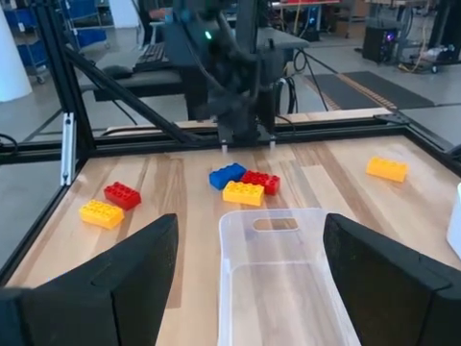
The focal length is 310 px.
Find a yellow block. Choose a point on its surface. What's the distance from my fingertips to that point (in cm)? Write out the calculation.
Where the fingertips would meet: pixel (254, 225), depth ≈ 10.9 cm
Yellow block: pixel (241, 192), depth ≈ 52.2 cm
Ahead = object depth - fingertip depth = 52.2 - 10.9 = 41.3 cm
Right of the fingertips ≈ 1.9 cm
Down from the fingertips ≈ 1.5 cm
Total distance = sqrt(ahead^2 + right^2 + down^2) = sqrt(41.3^2 + 1.9^2 + 1.5^2) = 41.4 cm
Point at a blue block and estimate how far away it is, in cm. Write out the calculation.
Position in the image: (230, 173)
Edges: (210, 183), (243, 167)
Apparent size = sqrt((243 - 210)^2 + (183 - 167)^2) = 37 px
True size ≈ 7.0 cm
Distance = focal length * true size / apparent size = 310 * 7.0 / 37 = 58.6 cm
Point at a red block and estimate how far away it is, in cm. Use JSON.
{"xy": [124, 196], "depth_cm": 53.2}
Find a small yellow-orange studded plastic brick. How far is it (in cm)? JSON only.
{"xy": [390, 169], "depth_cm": 55.9}
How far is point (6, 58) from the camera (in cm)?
373.8
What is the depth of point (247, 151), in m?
0.690
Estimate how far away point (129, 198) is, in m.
0.528
